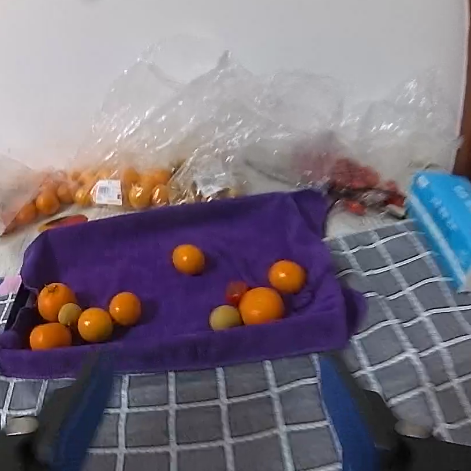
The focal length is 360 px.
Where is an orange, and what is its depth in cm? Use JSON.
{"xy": [262, 305], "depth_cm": 31.1}
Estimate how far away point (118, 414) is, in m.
0.275
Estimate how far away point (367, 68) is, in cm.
47.9
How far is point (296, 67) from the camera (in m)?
0.488
